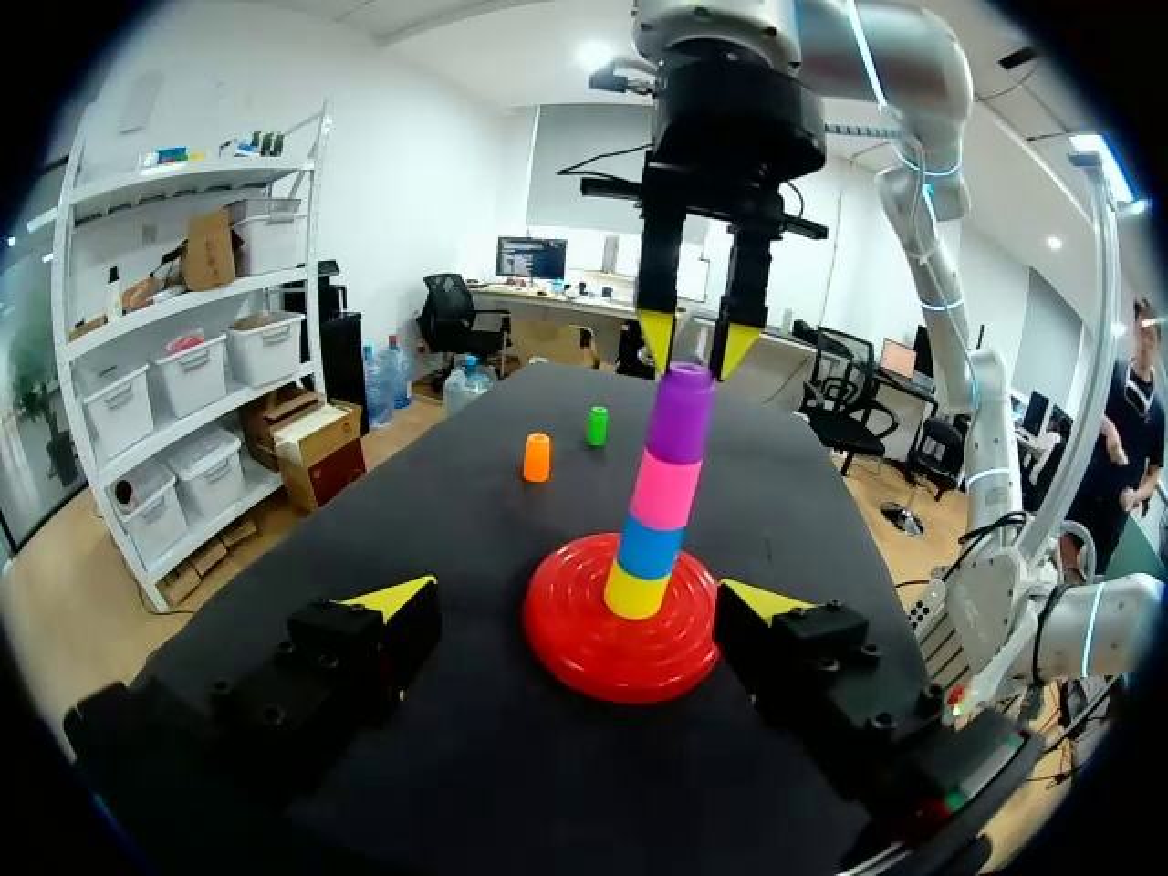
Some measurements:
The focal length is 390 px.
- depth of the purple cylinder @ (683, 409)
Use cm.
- Around 21.6 cm.
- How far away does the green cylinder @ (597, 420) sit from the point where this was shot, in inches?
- Around 23.1 in.
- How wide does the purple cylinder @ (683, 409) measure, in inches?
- Around 1.3 in.
